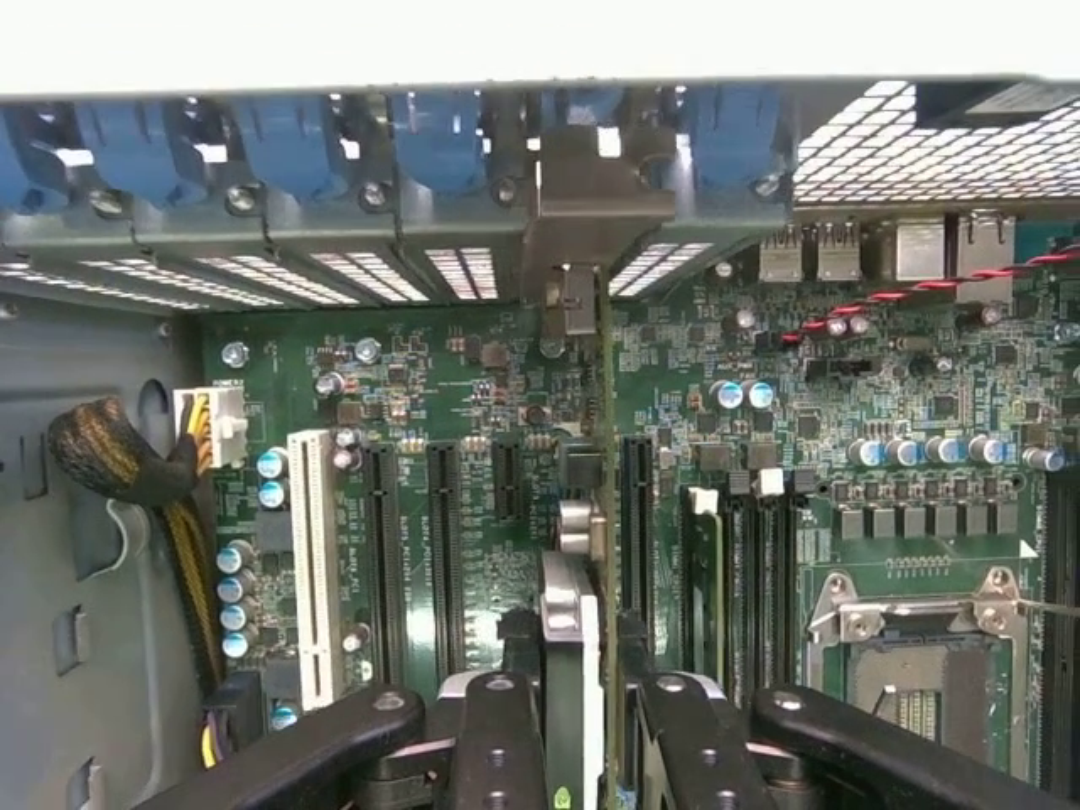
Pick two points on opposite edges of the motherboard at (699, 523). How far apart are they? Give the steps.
True span: about 27.4 cm
Opposite edges: (216, 523), (1043, 523)
Apparent span = 1043 - 216 = 827 px
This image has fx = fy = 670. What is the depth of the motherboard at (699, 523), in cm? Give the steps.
Depth = focal length * true span / apparent span = 670 * 27.4 / 827 = 22.2 cm
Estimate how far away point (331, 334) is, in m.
0.210
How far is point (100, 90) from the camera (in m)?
0.061
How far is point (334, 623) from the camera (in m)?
0.208
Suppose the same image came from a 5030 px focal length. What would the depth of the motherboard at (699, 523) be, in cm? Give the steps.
Depth = focal length * true span / apparent span = 5030 * 27.4 / 827 = 166.7 cm
